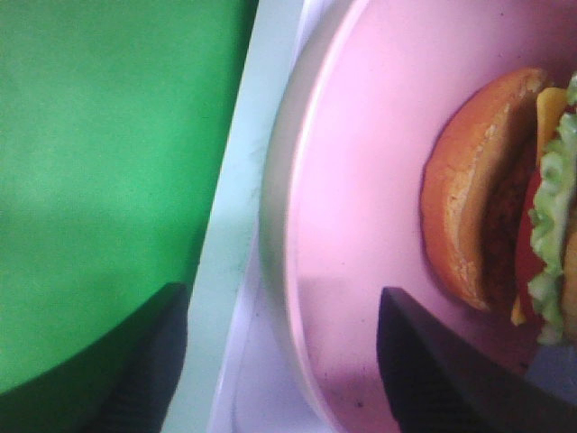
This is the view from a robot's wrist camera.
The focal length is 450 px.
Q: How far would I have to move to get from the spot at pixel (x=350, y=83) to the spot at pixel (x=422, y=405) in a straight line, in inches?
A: 3.8 inches
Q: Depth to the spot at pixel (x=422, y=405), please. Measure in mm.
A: 94 millimetres
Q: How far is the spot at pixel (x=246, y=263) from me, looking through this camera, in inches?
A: 5.6 inches
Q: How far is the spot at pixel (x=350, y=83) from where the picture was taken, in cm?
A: 14.7 centimetres
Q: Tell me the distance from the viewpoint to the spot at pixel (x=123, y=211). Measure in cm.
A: 15.9 centimetres
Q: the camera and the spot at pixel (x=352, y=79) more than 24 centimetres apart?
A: no
